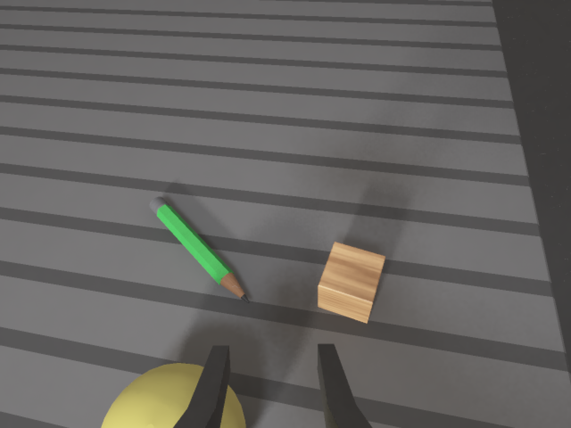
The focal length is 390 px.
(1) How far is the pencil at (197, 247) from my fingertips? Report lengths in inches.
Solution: around 5 in
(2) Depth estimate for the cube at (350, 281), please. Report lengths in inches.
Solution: around 8 in
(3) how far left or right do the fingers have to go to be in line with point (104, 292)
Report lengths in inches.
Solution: left by 4 in
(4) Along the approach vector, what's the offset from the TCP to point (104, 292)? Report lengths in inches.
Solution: around 4 in
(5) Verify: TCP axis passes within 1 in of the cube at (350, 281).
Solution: no
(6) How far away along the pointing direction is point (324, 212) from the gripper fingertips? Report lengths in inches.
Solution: around 5 in
